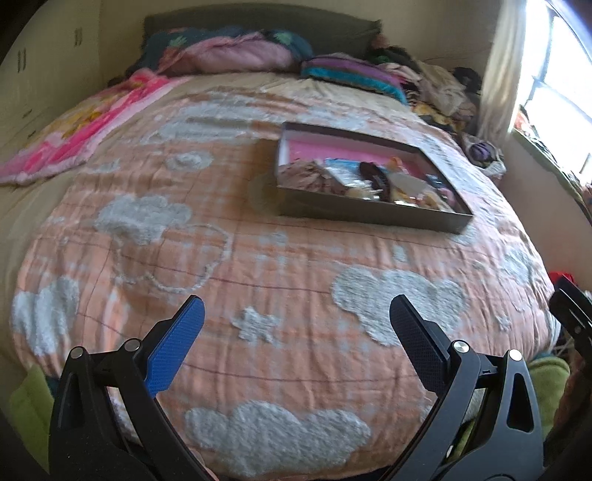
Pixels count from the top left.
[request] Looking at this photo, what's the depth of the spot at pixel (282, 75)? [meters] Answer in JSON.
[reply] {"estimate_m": 1.007}
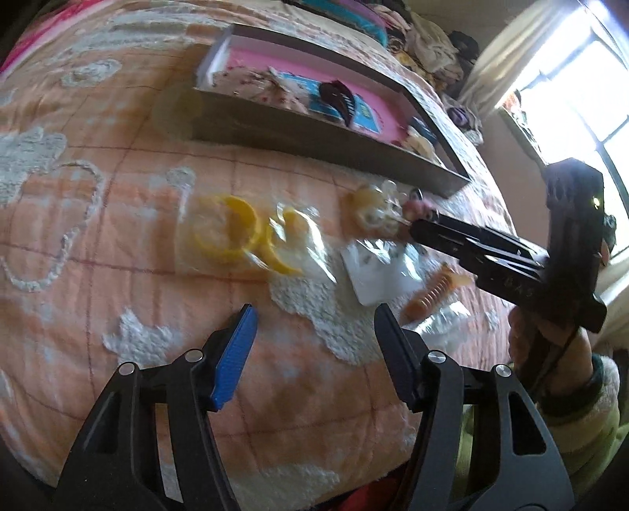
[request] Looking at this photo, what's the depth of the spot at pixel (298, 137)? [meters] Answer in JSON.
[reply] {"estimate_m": 0.160}
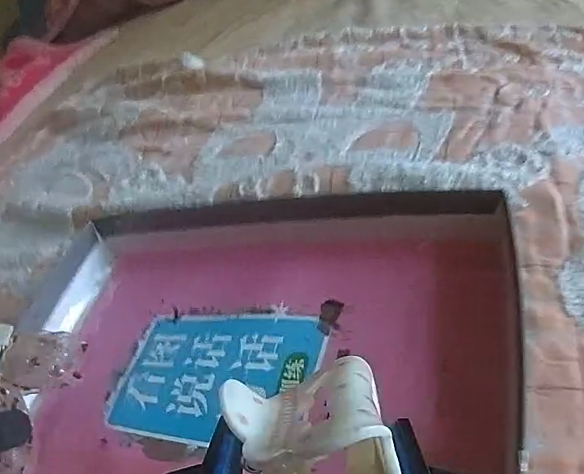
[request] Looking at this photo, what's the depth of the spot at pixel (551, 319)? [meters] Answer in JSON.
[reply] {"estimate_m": 0.232}
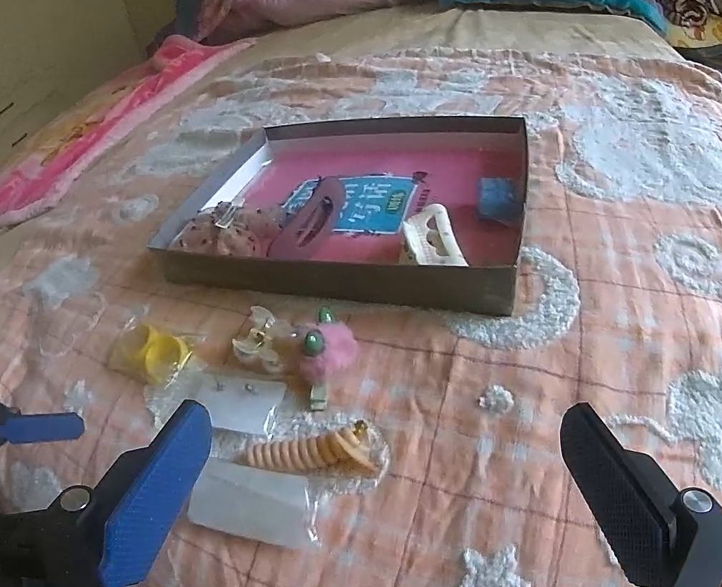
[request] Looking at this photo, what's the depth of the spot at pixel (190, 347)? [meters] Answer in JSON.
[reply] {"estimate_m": 0.307}
